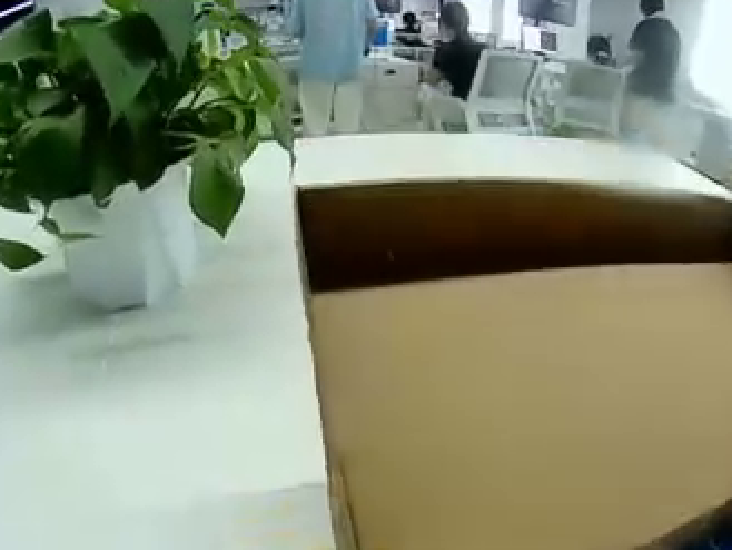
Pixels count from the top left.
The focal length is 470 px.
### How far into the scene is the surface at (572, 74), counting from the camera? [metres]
2.761 m

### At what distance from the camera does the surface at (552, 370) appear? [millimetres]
185 mm

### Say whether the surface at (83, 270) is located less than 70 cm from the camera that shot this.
Yes

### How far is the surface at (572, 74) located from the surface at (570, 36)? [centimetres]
82.5 cm

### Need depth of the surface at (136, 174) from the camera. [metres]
0.331 m

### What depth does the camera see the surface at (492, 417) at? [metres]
0.168 m

